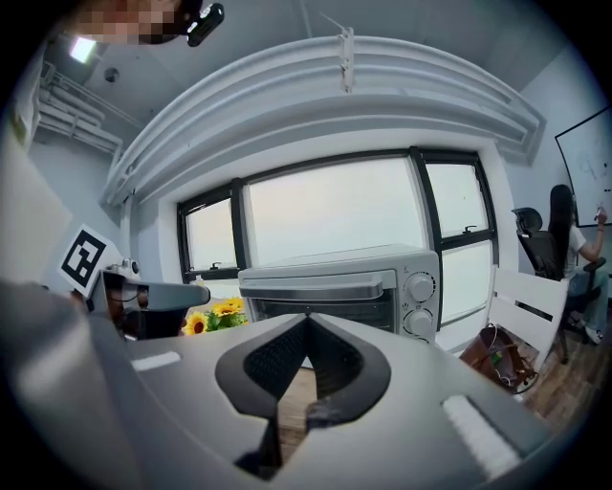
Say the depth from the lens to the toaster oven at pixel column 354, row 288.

~19.6 cm

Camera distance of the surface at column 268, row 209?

~127.1 cm

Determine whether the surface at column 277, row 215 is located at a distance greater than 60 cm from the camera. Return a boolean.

true

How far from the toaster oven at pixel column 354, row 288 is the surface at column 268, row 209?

~121.4 cm

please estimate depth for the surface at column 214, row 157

~100.0 cm

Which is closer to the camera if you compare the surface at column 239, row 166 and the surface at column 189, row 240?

the surface at column 239, row 166

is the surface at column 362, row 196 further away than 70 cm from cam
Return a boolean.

true

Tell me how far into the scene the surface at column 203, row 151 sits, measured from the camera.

~98.1 cm

